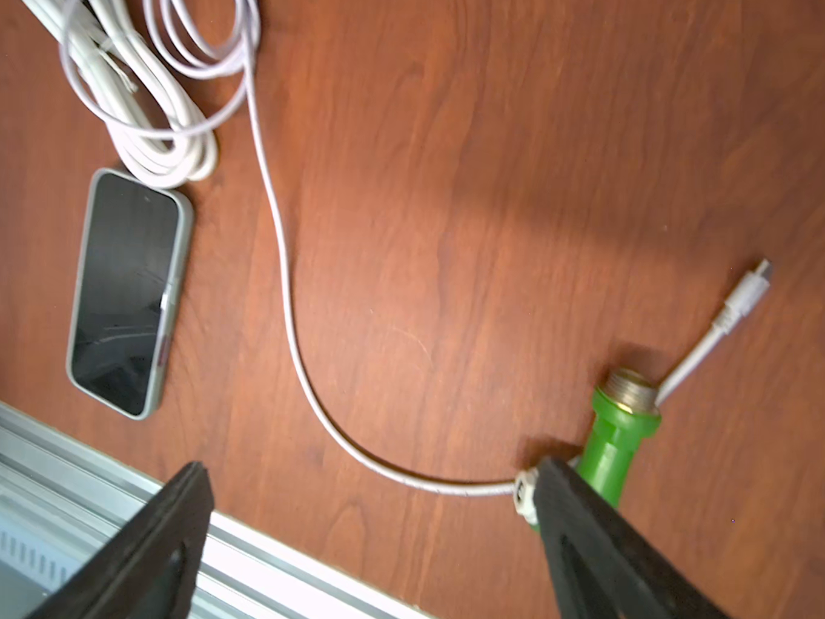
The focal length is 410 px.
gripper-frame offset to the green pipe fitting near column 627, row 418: 0.111 m right, 0.056 m down and 0.073 m forward
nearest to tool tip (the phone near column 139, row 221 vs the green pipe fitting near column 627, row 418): The green pipe fitting
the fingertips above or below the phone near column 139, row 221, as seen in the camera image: Below
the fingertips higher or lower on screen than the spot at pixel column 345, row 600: Higher
